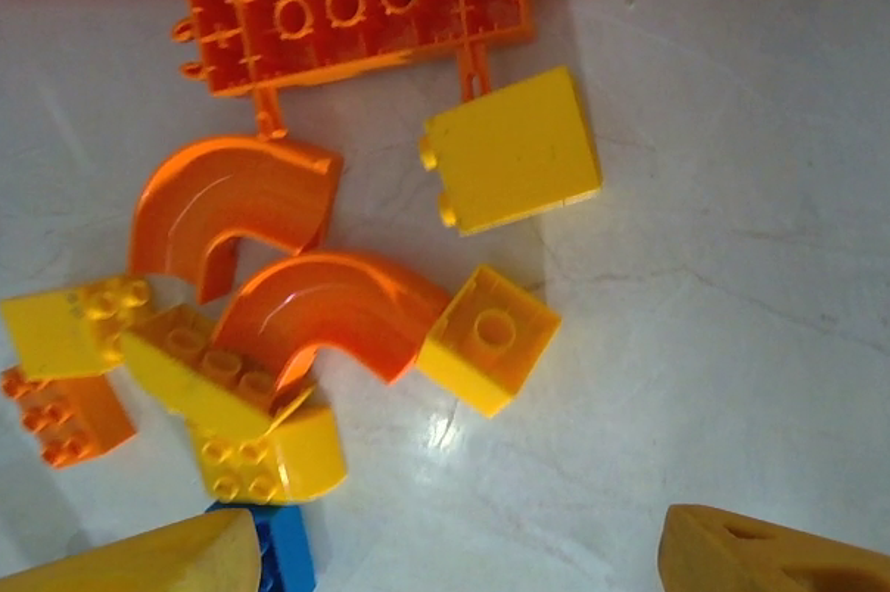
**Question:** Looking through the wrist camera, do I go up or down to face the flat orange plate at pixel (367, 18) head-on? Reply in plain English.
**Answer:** That's a move up.

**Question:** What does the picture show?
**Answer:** Orange, yellow and blue toy building pieces, including two curved orange chutes, lie on a pale grey surface in front of an open yellow gripper.

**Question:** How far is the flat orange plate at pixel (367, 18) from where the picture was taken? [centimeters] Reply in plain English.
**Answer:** About 15.4 cm.

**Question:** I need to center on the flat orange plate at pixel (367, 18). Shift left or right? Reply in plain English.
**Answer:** For the flat orange plate at pixel (367, 18), it's left.

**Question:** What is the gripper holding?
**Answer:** The gripper isn't holding anything, though its left finger overlaps a blue block in view and may be touching it.

